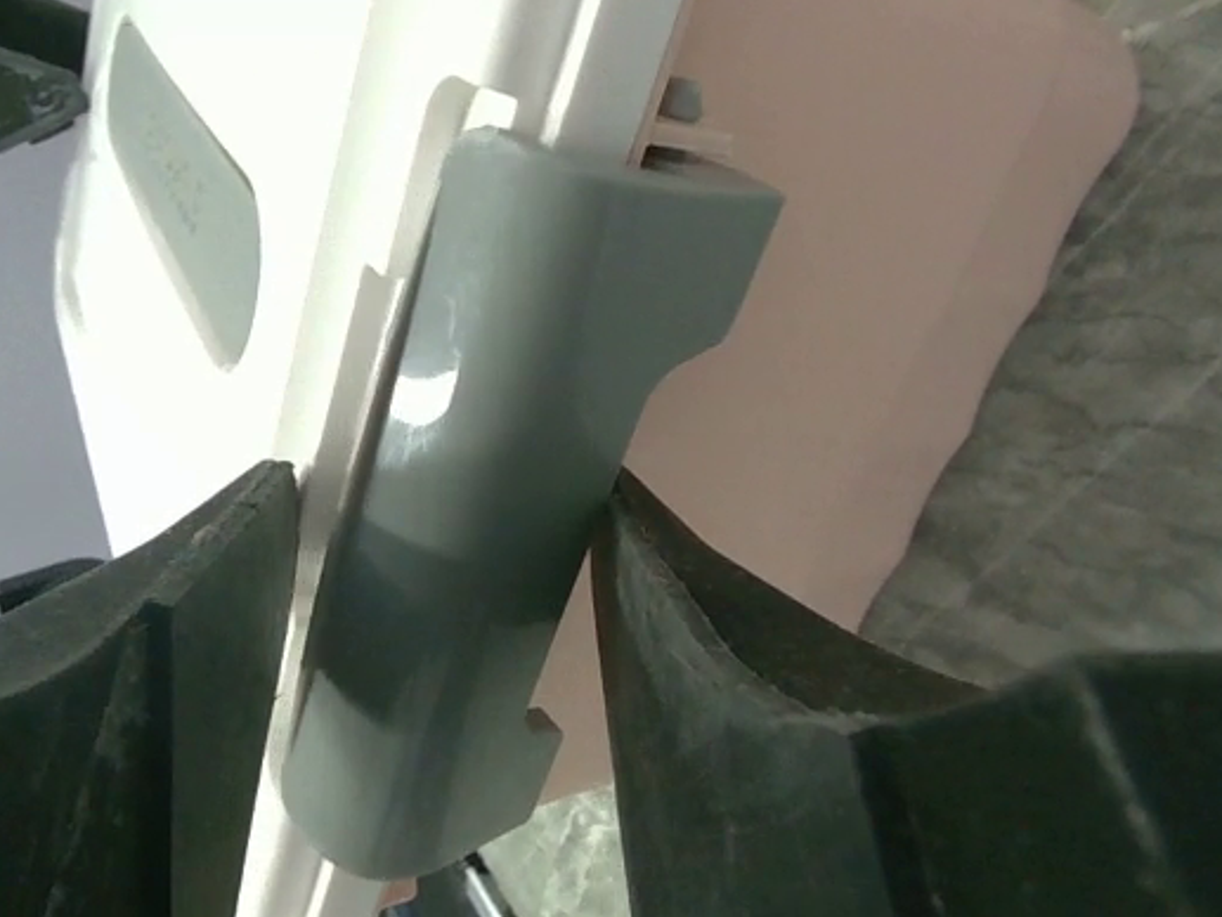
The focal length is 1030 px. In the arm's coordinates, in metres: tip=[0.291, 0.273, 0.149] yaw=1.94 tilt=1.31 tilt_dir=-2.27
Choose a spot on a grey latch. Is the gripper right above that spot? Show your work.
Grey latch: at (589, 263)
Where the gripper would land: (771, 483)
Error right in the image ≈ 0.046 m, after correcting for the viewing angle (in raw pixels, the point is left of the landing spot)
Error up in the image ≈ 0.022 m
Image right, in the arm's axes = (cos(yaw), sin(yaw)) = (cos(1.94), sin(1.94)) = (-0.361, 0.933)
Image up, in the arm's axes = (-sin(yaw), cos(yaw)) = (-0.933, -0.361)
Move = error right · image right + error up · image up = 0.046 · (-0.361, 0.933) + 0.022 · (-0.933, -0.361) = (-0.037, 0.035) m
New position = tip + move = (0.291, 0.273) + (-0.037, 0.035) = (0.254, 0.308) m
Length of the move = √((-0.037)² + 0.035²) = 0.051 m
Lined up (within 0.02 m)? 0.051 ≥ 0.02, so no
